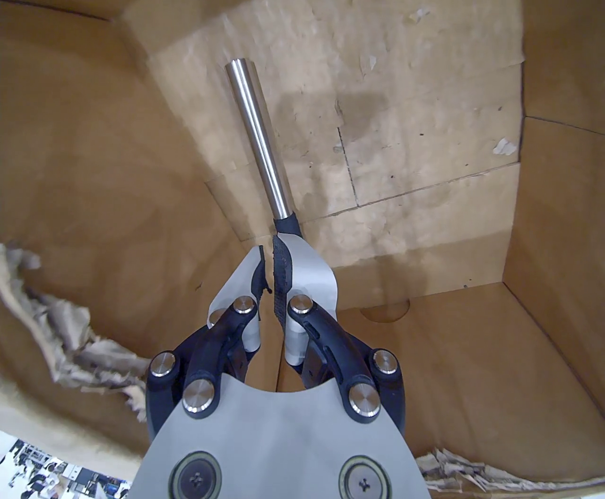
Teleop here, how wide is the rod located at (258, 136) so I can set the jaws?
About 0.016 meters

